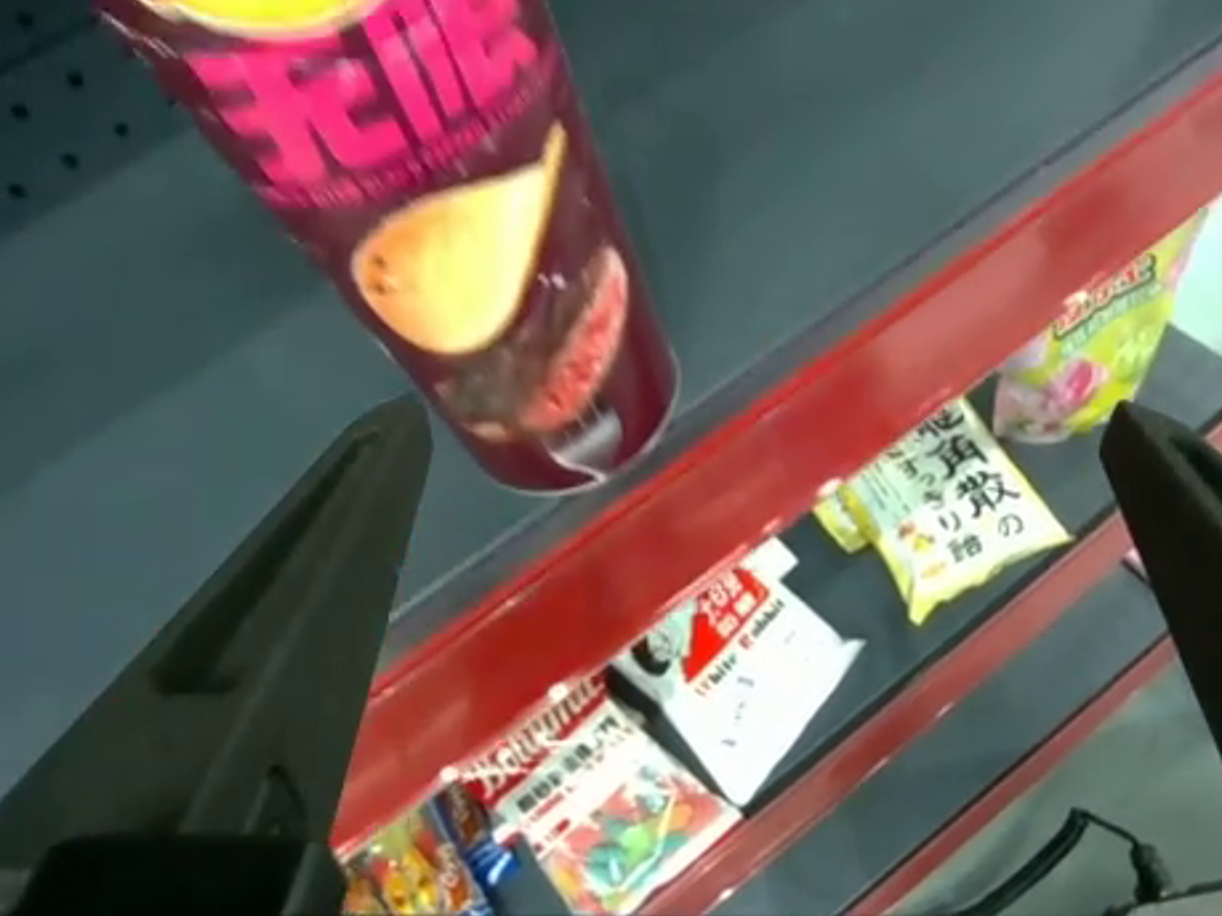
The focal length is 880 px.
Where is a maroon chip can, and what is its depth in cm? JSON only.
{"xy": [374, 83], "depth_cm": 13.5}
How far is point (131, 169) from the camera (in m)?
0.381
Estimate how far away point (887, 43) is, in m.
0.310
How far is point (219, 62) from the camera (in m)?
0.130
